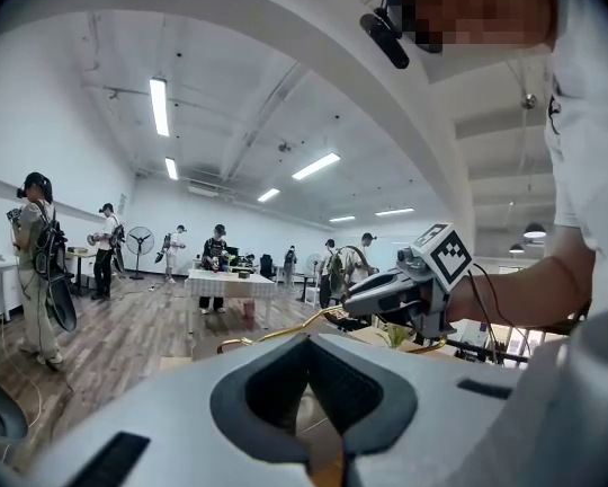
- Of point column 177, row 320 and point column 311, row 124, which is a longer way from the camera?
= point column 311, row 124
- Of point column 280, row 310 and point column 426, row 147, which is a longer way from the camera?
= point column 280, row 310
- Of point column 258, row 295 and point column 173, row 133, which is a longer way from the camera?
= point column 173, row 133
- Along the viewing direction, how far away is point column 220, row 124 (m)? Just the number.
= 2.75
